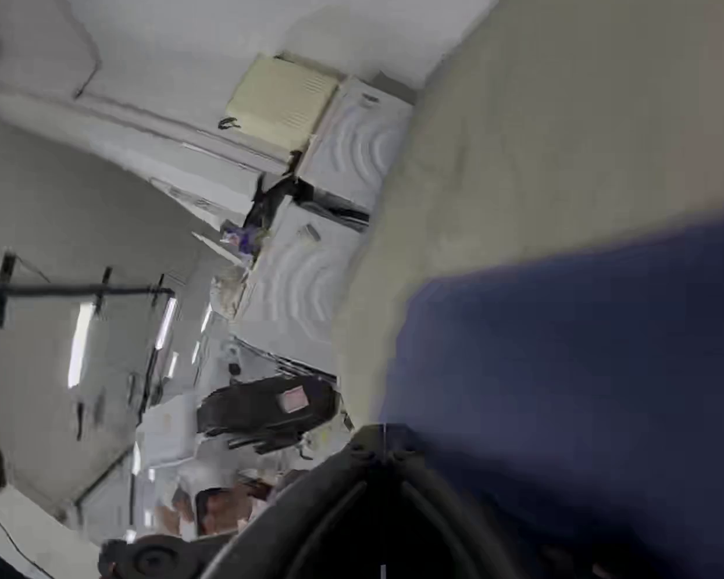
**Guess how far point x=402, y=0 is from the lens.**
The picture puts point x=402, y=0 at a depth of 0.88 metres.

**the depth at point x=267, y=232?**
The range from the camera to point x=267, y=232 is 1.21 metres.

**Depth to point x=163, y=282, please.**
The camera depth at point x=163, y=282 is 5.34 metres.

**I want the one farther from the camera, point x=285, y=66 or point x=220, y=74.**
Of point x=285, y=66 and point x=220, y=74, the more remote from the camera is point x=220, y=74.

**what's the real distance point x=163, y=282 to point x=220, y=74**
The direct distance between point x=163, y=282 and point x=220, y=74 works out to 4.64 metres.

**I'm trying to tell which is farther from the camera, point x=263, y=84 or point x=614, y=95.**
From the camera's viewpoint, the farther of point x=263, y=84 and point x=614, y=95 is point x=263, y=84.

